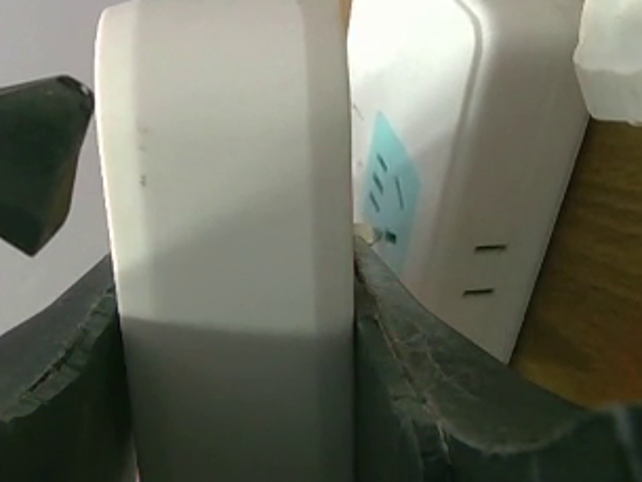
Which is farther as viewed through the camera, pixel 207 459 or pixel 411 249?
pixel 411 249

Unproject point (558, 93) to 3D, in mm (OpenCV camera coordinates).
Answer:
(47, -30, 166)

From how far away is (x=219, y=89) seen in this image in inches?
3.78

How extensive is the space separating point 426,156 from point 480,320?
4.4 centimetres

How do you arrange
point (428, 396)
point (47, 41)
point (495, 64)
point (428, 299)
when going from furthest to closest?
point (47, 41) > point (428, 299) > point (495, 64) > point (428, 396)

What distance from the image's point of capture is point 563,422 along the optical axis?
0.242ft

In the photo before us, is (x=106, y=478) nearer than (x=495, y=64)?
Yes

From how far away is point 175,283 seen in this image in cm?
10.2

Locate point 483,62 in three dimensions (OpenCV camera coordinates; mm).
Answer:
(31, -35, 160)

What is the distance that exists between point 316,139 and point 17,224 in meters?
0.20

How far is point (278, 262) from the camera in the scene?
0.333 ft

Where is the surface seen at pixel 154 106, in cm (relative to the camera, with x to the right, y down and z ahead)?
(-1.9, -1.6, 9.5)

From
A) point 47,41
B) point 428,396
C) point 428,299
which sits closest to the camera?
point 428,396

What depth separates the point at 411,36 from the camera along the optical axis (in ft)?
0.61

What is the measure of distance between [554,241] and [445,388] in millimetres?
118

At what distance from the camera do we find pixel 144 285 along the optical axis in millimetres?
102

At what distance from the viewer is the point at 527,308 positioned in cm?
20.8

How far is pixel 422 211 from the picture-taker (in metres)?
0.19

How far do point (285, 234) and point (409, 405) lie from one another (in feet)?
0.10

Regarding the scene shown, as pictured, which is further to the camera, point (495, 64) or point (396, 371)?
point (495, 64)

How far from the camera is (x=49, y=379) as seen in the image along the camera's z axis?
0.285 feet

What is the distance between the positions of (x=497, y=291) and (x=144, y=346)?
0.11 m
